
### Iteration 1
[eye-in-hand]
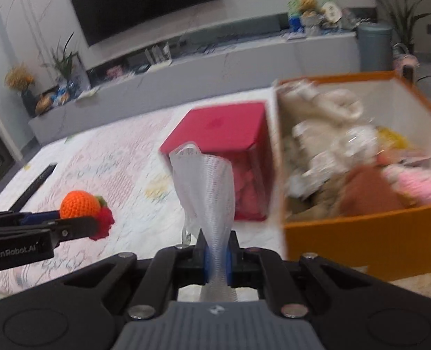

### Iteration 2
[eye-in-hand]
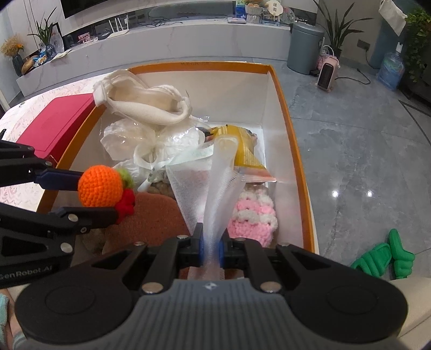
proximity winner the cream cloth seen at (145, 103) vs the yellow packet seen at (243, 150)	the cream cloth
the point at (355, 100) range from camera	3.6 feet
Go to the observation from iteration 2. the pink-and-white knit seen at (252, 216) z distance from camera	0.6 feet
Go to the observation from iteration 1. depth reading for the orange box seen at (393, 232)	0.5 feet
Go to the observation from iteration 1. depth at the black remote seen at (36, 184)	2.0 feet
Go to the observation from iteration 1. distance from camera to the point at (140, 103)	6.3 feet
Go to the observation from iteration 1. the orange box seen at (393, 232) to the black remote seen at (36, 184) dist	2.5 feet
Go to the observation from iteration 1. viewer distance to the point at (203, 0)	5.0 feet
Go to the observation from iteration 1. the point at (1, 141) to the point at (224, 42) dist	7.9 feet
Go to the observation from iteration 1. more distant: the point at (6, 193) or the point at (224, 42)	the point at (224, 42)
